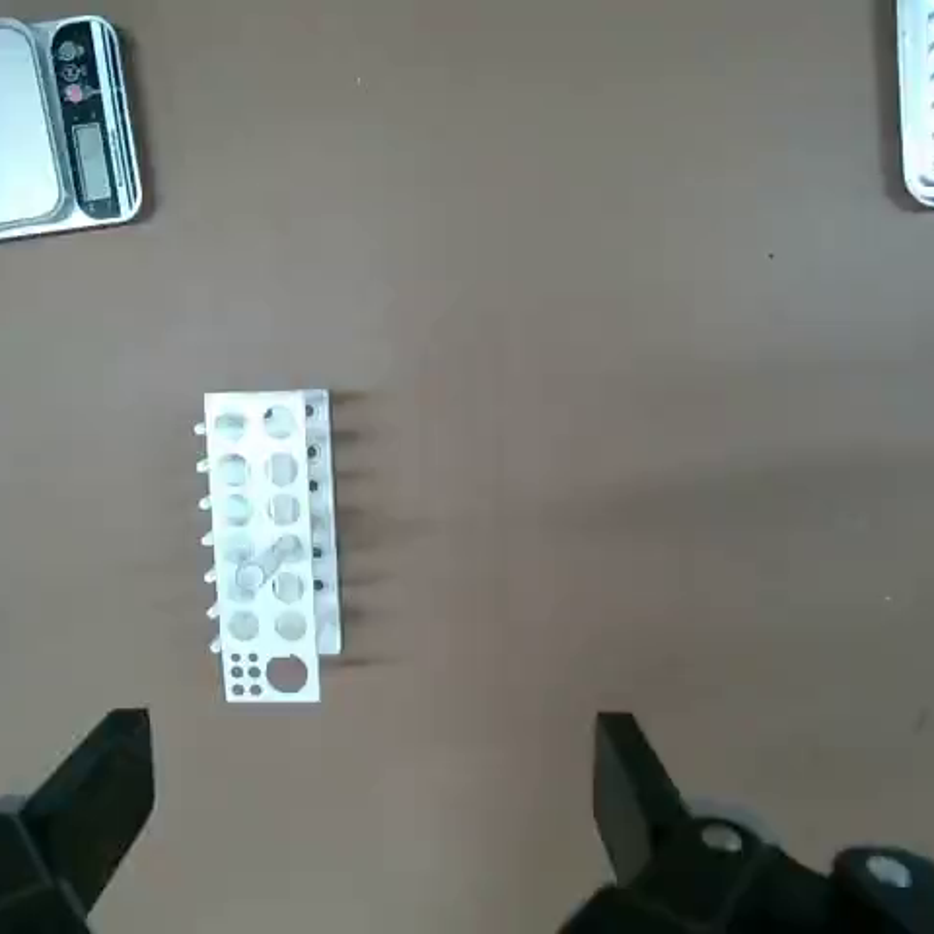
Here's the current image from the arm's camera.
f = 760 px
[request] Should you shift left or right to be lined up with the rack near column 267, row 543? (Use "unknown" if it's out of view.)
[reply] left
